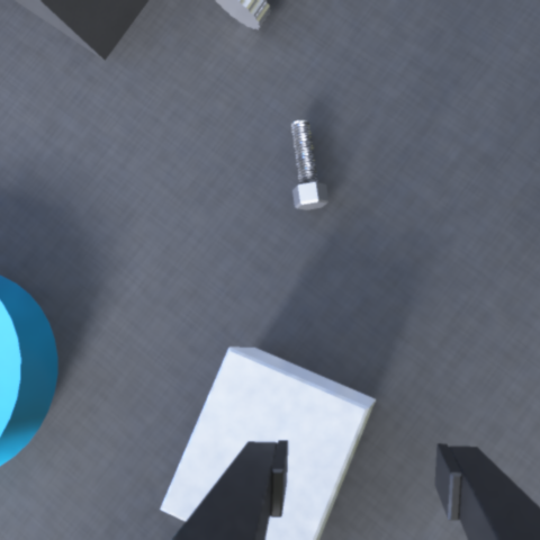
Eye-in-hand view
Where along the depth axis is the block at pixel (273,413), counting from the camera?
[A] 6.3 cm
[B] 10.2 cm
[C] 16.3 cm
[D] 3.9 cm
C
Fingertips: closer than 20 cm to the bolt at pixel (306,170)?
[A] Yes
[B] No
A
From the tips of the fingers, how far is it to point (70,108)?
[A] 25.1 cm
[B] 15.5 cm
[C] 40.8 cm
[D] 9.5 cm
B
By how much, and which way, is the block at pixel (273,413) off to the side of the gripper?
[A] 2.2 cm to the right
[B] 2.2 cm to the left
B
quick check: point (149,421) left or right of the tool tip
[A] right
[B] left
B
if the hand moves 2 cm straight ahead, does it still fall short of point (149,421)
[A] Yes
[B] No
A
